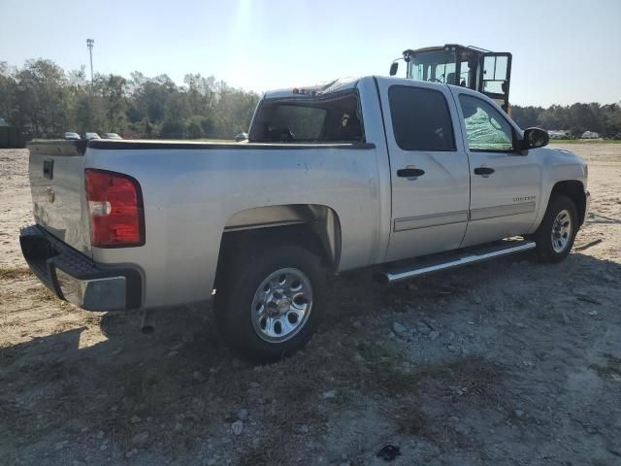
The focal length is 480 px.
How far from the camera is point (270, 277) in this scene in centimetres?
326

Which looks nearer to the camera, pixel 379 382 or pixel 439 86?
pixel 379 382

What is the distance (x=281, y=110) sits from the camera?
526cm

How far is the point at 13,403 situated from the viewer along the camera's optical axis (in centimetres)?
292

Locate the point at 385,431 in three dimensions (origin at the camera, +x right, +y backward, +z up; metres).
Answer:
(0.43, -2.71, -1.12)

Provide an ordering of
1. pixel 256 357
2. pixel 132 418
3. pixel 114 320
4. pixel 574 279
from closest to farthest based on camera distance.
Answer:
pixel 132 418
pixel 256 357
pixel 114 320
pixel 574 279

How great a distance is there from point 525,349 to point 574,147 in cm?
4811

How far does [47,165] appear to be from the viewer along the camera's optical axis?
10.9 ft

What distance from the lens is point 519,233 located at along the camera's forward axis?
5441 mm

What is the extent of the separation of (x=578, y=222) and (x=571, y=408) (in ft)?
12.7

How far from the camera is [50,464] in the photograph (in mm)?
2416

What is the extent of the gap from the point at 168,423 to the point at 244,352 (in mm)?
682

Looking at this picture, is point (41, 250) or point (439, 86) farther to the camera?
point (439, 86)

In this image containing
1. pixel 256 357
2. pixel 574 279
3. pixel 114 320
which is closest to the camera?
pixel 256 357

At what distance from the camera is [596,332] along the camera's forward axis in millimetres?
3990

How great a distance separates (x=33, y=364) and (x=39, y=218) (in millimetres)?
1100

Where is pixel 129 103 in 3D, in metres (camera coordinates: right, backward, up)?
(-27.72, -73.19, 19.84)

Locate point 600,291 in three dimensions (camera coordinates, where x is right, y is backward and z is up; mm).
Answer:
(2972, -4902, -602)

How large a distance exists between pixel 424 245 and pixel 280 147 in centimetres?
179

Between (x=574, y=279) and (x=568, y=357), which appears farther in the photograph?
(x=574, y=279)

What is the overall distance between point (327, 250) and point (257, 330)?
0.85 meters

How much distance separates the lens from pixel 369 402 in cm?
298

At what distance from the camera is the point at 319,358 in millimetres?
3496
